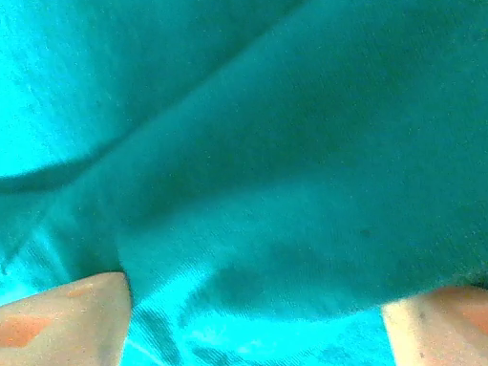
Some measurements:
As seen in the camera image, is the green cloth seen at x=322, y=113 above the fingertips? Yes.
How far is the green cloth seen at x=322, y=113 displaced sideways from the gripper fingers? Estimate: 1.4 centimetres right.
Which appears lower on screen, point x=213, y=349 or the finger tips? Point x=213, y=349 is lower in the image.
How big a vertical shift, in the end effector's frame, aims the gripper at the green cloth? 4.5 centimetres up.
